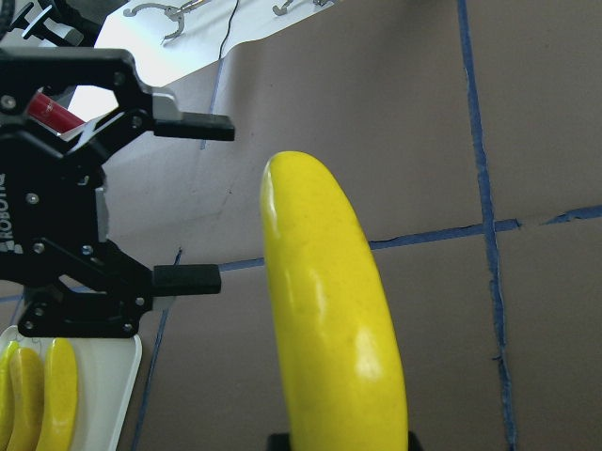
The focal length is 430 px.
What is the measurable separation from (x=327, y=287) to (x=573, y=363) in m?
0.278

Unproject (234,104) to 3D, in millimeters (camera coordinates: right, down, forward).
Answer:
(-105, -187, 679)

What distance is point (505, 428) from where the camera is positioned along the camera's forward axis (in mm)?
314

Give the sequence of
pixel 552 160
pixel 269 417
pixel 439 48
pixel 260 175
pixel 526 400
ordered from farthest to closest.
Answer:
pixel 260 175 > pixel 439 48 > pixel 269 417 > pixel 552 160 > pixel 526 400

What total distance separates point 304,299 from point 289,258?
14 millimetres

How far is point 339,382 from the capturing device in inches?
4.27

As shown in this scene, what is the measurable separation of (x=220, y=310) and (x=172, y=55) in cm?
83.0

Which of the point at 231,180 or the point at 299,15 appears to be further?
the point at 299,15

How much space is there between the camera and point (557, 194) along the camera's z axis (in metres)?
0.363

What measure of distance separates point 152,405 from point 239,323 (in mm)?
145

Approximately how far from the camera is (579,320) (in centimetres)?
31.8

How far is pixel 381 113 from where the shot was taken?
507 mm

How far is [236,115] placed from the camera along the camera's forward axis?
0.663m

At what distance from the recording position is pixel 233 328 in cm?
49.1

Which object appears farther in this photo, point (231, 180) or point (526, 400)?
point (231, 180)

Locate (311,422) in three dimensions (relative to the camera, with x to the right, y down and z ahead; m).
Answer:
(0.002, 0.050, 0.110)

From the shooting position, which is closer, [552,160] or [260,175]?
[552,160]

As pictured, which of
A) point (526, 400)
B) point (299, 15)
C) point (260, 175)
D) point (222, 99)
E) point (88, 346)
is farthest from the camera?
point (299, 15)

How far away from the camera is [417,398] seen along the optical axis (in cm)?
35.5

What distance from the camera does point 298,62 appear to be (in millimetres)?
635

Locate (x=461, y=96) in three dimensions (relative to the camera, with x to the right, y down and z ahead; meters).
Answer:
(0.167, -0.134, 0.457)

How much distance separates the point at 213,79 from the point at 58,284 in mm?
595

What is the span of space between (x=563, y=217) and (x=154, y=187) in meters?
0.574
